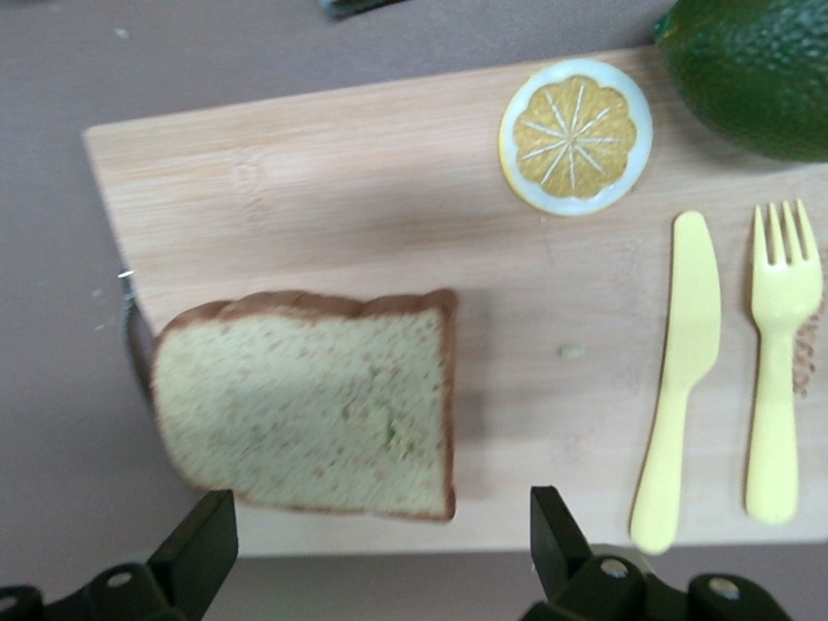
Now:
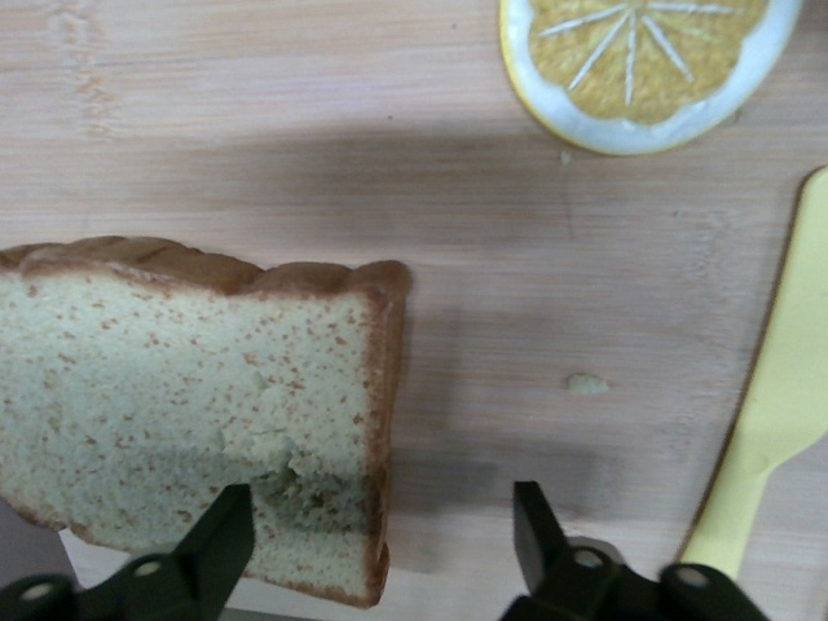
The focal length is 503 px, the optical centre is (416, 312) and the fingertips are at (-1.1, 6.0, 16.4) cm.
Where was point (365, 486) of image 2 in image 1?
[441, 432]
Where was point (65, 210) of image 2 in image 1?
[233, 278]
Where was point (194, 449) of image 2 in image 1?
[327, 424]
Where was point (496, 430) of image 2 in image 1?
[518, 388]
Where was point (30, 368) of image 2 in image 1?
[219, 381]
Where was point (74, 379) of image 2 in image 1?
[248, 385]
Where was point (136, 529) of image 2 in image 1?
[283, 489]
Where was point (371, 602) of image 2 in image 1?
[449, 516]
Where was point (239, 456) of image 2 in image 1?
[358, 424]
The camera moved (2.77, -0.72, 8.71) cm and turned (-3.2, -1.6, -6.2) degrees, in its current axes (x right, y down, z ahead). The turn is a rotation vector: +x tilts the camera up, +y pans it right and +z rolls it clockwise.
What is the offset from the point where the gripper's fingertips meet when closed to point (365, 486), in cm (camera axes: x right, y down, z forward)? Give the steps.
Same point in image 1: (441, 432)
Lens distortion: small
Without the rotation = (441, 432) rotated by (3.2, 1.6, 6.2) degrees = (443, 406)
Parallax in y = 406 − 486 = -80 px
Pixels from centre = 406 − 312 = 94 px
Depth = (focal length × move down − pixels from centre × move ahead) ÷ parallax = (503 × (-0.72) − 94 × 8.71) ÷ (-80) = (-362.16 − 818.74) ÷ (-80) = -1180.9 ÷ (-80) = 14.8 cm
Right of the camera = (x − centre x) × depth ÷ focal length = (365 − 416) × 14.8 ÷ 503 = -1.5 cm
Down from the camera = (y − centre y) × depth ÷ focal length = (486 − 312) × 14.8 ÷ 503 = 5.1 cm
Offset = (right, down, depth) − fingertips = (-1.5, 5.1, 14.8) − (-1.1, 6.0, 16.4) = (-0.4, -0.9, -1.6) cm
Between the fingers? maybe
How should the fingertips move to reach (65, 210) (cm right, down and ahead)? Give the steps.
Same point in image 1: (233, 278)
Lens distortion: small
Without the rotation = (233, 278) rotated by (3.2, 1.6, 6.2) degrees = (254, 231)
Parallax in x = 254 − 65 = 189 px
Pixels from centre = 254 − 416 = -162 px
Depth = (focal length × move right − pixels from centre × move ahead) ÷ parallax = (503 × 2.77 − (-162) × 8.71) ÷ 189 = (1393.31 − (-1411.02)) ÷ 189 = 2804.33 ÷ 189 = 14.8 cm
Right of the camera ≈ -10.5 cm
Down from the camera ≈ -3.1 cm
Offset = (right, down, depth) − fingertips = (-10.5, -3.1, 14.8) − (-1.1, 6.0, 16.4) = (-9.4, -9.1, -1.6) cm
Between the fingers? no
